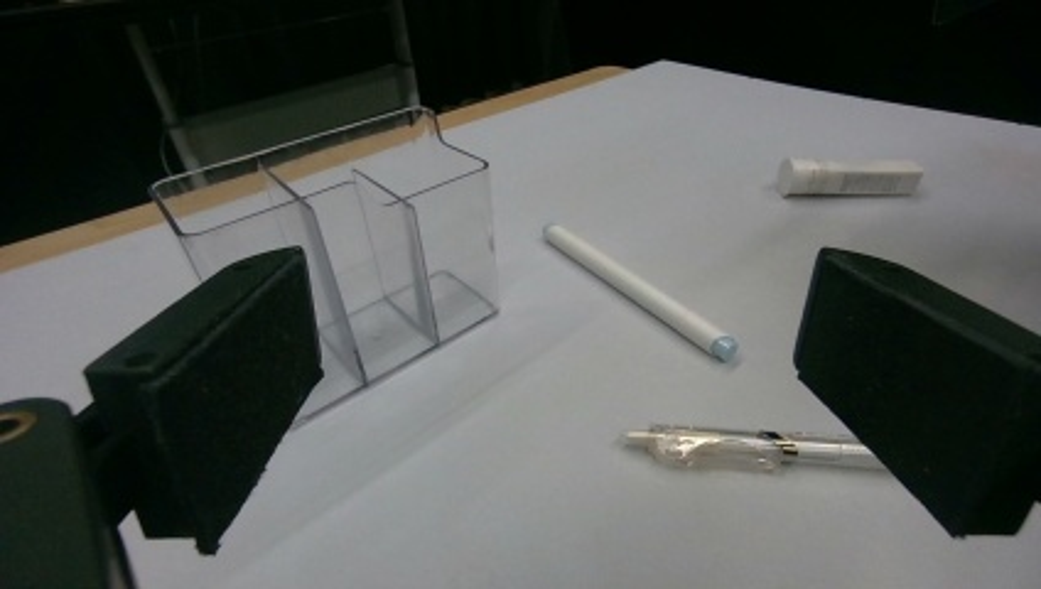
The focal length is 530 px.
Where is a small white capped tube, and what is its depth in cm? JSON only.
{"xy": [850, 175], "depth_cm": 36.4}
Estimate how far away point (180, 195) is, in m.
0.22
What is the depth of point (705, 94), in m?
0.58
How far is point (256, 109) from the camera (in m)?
1.67
